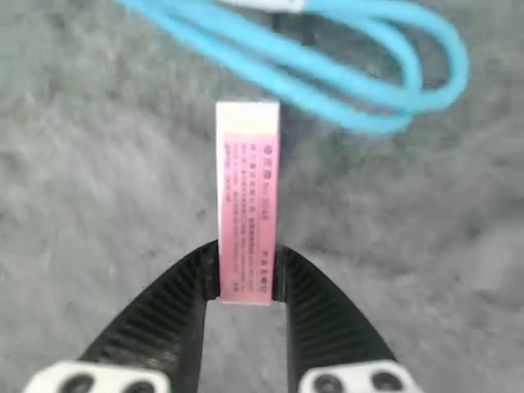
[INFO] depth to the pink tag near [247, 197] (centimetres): 11.1
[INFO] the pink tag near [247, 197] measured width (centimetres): 1.8
